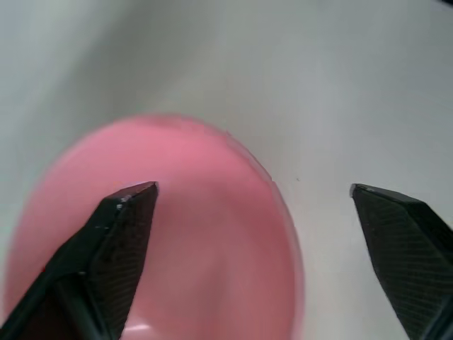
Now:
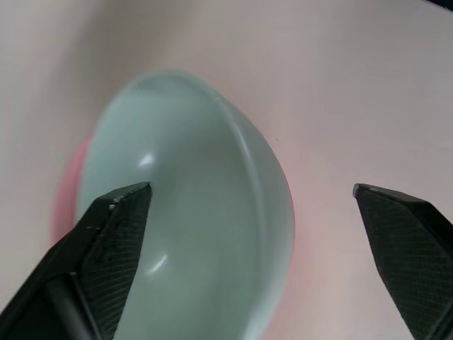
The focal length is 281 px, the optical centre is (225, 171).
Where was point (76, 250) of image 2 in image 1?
on the gripper
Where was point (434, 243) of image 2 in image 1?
on the gripper
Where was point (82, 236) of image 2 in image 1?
on the gripper
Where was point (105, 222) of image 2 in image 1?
on the gripper
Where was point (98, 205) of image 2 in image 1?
on the gripper
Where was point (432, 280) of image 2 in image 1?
on the gripper
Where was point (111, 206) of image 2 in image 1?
on the gripper
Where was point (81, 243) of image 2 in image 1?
on the gripper
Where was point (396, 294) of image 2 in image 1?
on the gripper
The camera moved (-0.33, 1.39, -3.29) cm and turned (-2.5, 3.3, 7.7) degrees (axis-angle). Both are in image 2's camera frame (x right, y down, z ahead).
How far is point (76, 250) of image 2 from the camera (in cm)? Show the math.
In image 1: it moves with the camera, so can't triangulate
Depth by eye ≈ 5.9 cm
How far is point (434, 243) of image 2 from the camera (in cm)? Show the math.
In image 1: it moves with the camera, so can't triangulate
Depth by eye ≈ 6.2 cm
